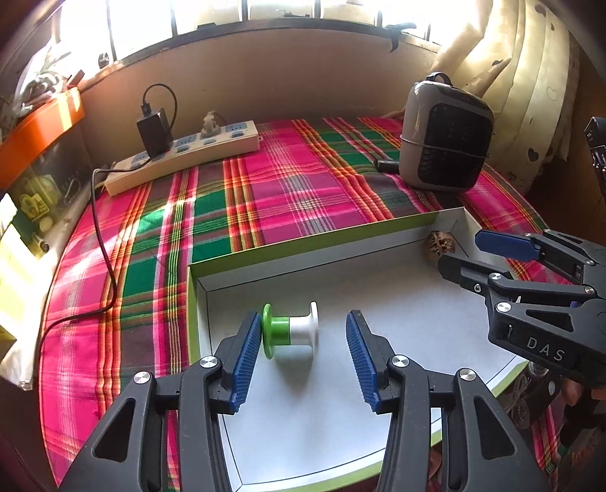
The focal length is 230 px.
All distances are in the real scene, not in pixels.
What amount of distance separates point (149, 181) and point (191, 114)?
19.5 cm

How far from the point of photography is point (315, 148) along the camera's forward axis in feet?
1.032

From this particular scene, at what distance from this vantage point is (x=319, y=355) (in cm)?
14.1

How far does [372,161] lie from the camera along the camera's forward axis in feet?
0.972

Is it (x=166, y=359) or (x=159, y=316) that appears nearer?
(x=166, y=359)

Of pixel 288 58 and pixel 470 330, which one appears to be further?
pixel 288 58

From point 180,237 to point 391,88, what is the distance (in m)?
0.522

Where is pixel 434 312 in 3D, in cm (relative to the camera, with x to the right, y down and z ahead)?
(10.2, 4.2, 15.7)

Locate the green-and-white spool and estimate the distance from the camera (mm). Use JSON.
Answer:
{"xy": [291, 335], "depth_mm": 124}

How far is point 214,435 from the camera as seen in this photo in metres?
0.047

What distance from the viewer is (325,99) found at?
0.410 metres

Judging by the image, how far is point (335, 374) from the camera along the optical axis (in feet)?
0.438

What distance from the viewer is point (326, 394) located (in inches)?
4.94

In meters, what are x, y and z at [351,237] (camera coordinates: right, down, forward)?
(0.036, -0.014, 0.170)

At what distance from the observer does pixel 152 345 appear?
0.464ft

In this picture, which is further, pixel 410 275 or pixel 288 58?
pixel 288 58

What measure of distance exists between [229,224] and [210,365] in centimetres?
16.3

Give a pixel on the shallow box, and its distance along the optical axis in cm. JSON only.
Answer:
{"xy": [311, 248], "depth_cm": 16.6}

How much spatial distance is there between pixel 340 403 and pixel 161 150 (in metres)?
0.375
